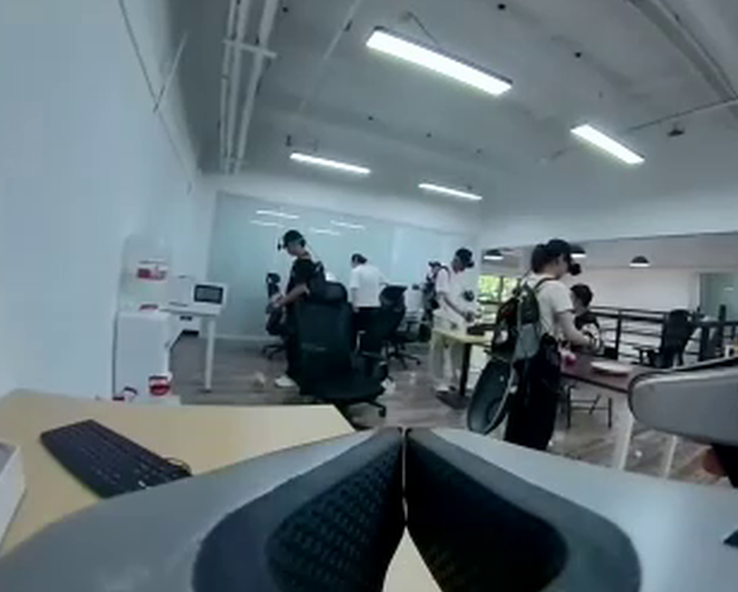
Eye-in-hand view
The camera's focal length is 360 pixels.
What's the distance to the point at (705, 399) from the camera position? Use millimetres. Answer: 116 millimetres
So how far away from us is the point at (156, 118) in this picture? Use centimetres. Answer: 201.0 centimetres
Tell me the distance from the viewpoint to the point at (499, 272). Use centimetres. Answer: 530.2 centimetres
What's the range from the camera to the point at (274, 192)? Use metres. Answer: 5.096 metres
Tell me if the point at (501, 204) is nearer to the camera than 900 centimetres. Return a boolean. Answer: true
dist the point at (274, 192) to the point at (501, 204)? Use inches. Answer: 139.7 inches
